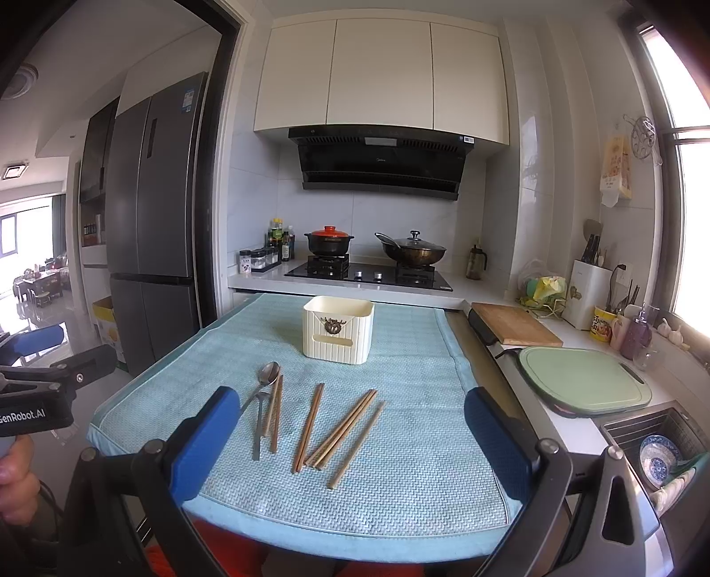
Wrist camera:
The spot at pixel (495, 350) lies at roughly 25.6 inches from the camera.
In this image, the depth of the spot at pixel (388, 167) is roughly 50.8 inches.
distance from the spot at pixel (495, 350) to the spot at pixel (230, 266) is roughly 43.6 inches
